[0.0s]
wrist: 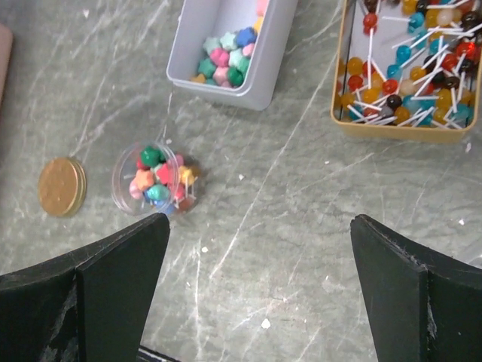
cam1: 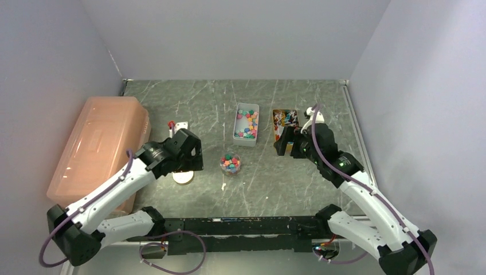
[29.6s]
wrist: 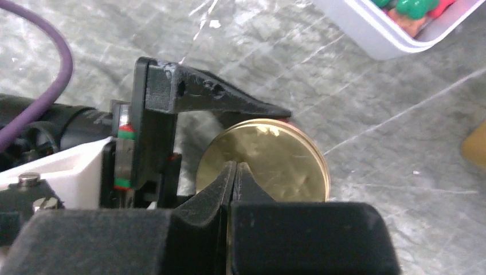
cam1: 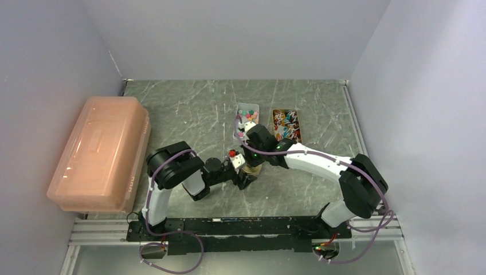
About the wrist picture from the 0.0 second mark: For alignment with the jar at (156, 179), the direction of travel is left.
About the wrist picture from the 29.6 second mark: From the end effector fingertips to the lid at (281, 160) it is 1.0 in.
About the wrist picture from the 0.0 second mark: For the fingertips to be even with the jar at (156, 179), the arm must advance 6.1 in.
